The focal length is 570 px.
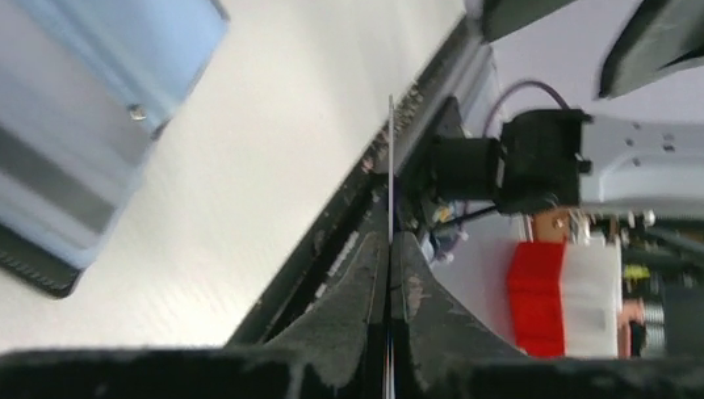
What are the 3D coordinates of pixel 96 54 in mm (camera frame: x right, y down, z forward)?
(-99, -57, 226)

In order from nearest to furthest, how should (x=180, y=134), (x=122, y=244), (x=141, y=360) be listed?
(x=141, y=360), (x=122, y=244), (x=180, y=134)

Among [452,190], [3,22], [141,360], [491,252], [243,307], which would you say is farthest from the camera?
[491,252]

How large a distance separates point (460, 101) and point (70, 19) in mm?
492

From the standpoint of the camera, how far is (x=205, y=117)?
28.8 centimetres

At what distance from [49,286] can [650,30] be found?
0.211 meters

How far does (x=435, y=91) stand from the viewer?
1.903 ft

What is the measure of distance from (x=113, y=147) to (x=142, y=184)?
0.030 m

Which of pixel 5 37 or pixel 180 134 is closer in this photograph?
pixel 5 37

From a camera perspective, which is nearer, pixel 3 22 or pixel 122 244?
pixel 3 22

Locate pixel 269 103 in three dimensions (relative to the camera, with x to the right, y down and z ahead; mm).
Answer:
(-47, -57, 336)

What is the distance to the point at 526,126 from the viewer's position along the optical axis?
48.3 cm

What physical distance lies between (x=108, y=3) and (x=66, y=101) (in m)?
0.046

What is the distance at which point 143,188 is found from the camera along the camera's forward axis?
0.255 metres

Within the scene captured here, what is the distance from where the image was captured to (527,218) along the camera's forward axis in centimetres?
98.4

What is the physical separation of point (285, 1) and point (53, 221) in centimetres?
19.9

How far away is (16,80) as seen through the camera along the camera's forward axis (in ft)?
0.633

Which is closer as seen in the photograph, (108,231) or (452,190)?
(108,231)

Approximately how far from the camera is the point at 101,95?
22.3 cm

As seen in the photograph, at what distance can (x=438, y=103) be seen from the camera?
1.909 feet

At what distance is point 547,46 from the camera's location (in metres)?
0.751

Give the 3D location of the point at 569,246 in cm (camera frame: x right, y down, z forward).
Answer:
(34.1, 7.3, 86.9)

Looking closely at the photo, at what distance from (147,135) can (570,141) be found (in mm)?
346
